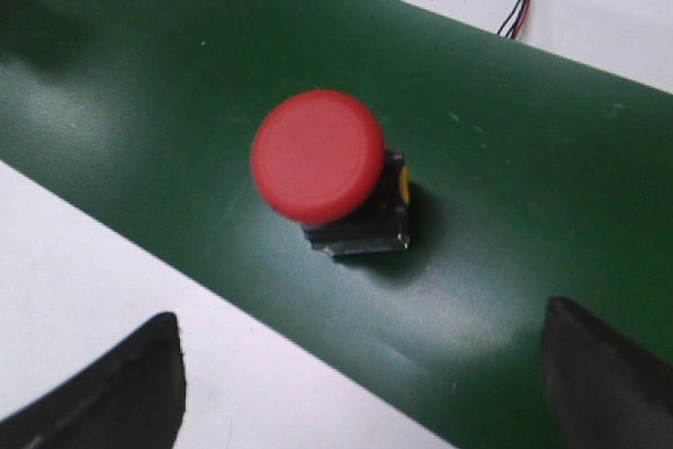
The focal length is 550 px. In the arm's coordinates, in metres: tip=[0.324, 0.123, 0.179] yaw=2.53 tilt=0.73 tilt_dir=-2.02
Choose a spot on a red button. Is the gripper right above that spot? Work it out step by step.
Red button: at (319, 147)
Where the gripper would land: (408, 371)
Offset right in the image ~ -0.015 m
Offset up in the image ~ 0.054 m
Image right, in the arm's axes = (cos(yaw), sin(yaw)) = (cos(2.53), sin(2.53)) = (-0.819, 0.574)
Image up, in the arm's axes = (-sin(yaw), cos(yaw)) = (-0.574, -0.819)
Move = offset right * image right + offset up * image up = -0.015 * (-0.819, 0.574) + 0.054 * (-0.574, -0.819) = (-0.019, -0.053) m
New position = tip + move = (0.324, 0.123) + (-0.019, -0.053) = (0.305, 0.070) m
Length of the move = sqrt((-0.019)**2 + (-0.053)**2) = 0.056 m
Lined up (within 0.02 m)? 0.056 >= 0.02, so no
